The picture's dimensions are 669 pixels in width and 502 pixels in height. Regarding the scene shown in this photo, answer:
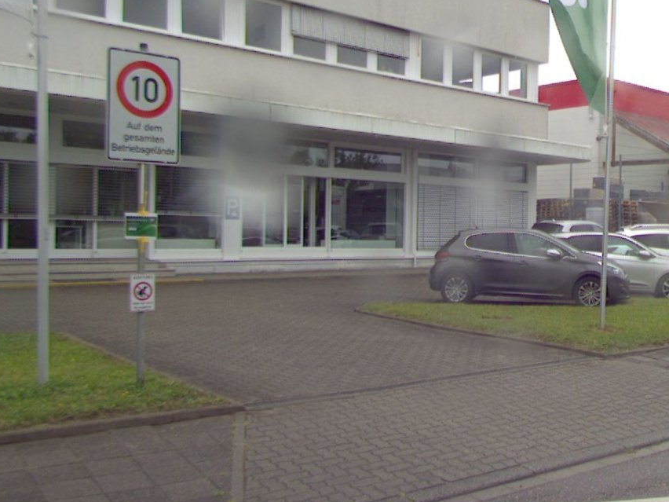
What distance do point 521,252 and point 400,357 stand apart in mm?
6146

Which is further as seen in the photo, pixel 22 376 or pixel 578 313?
pixel 578 313

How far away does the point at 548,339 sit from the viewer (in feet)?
32.3

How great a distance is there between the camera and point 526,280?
1426 centimetres

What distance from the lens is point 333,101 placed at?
889 inches

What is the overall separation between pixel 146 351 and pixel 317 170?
531 inches

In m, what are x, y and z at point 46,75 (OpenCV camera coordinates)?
(-2.31, -1.39, 6.96)

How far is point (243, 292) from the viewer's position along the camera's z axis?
16.2 m

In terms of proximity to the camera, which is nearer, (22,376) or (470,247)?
(22,376)

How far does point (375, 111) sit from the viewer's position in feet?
76.8

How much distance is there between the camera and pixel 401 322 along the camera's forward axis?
470 inches

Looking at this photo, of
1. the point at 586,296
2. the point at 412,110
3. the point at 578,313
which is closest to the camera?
the point at 578,313

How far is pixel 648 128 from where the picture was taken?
41.1 metres

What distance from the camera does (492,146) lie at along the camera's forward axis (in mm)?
23630

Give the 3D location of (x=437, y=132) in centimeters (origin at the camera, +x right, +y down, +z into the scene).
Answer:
(300, -330, 2238)

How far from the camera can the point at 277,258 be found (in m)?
22.0

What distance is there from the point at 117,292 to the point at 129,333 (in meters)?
5.26

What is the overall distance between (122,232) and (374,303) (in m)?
8.84

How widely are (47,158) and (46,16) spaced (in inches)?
45.1

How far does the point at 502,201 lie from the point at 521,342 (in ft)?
56.8

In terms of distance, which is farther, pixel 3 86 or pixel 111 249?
pixel 111 249

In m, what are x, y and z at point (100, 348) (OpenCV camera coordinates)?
(-2.53, 1.04, 9.35)

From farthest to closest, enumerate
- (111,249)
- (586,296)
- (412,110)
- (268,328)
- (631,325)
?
(412,110) > (111,249) > (586,296) > (268,328) > (631,325)
